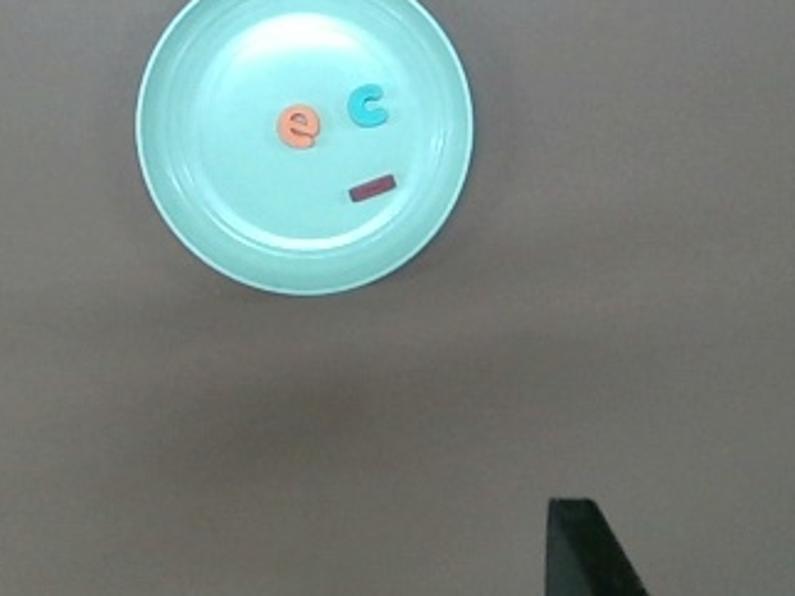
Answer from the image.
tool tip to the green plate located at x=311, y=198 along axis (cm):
41.7
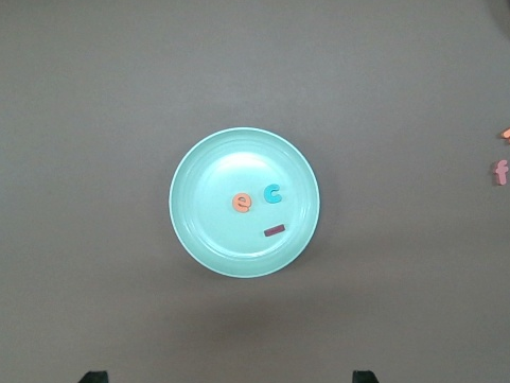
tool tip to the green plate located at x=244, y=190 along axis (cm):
39.8
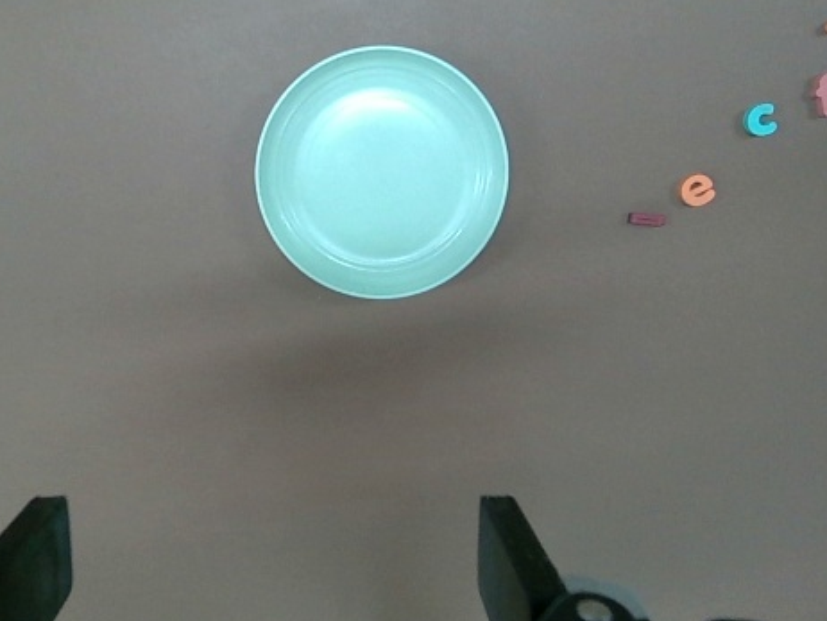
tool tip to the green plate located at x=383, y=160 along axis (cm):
40.3
